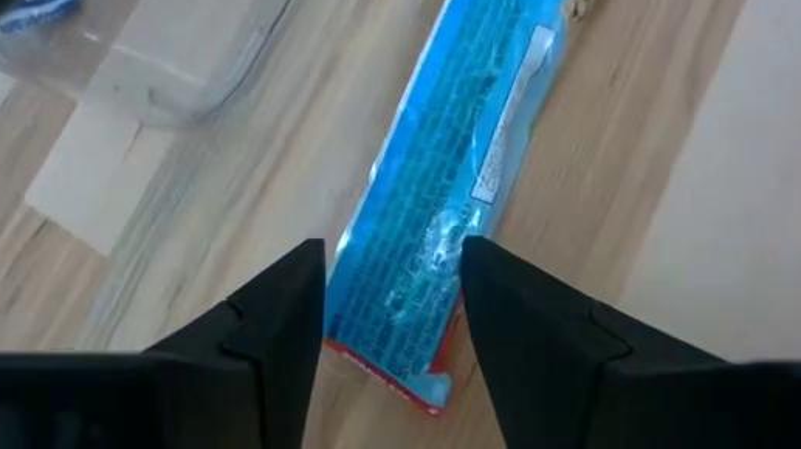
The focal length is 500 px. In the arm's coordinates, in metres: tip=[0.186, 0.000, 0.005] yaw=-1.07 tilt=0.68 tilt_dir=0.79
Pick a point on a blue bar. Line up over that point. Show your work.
Blue bar: pixel (464, 171)
Spot straight below the gripper: (399, 265)
Error right in the image ~ 0.015 m
Error up in the image ~ 0.021 m
Image right, in the arm's axes = (cos(yaw), sin(yaw)) = (cos(-1.07), sin(-1.07)) = (0.480, -0.877)
Image up, in the arm's axes = (-sin(yaw), cos(yaw)) = (0.877, 0.480)
Move = error right * image right + error up * image up = 0.015 * (0.480, -0.877) + 0.021 * (0.877, 0.480) = (0.026, -0.003) m
Goal = tip + move = (0.186, 0.000) + (0.026, -0.003) = (0.212, -0.003) m
Length of the move = sqrt(0.026**2 + (-0.003)**2) = 0.026 m
Already lined up (within 0.02 m)? 0.026 >= 0.02, so no
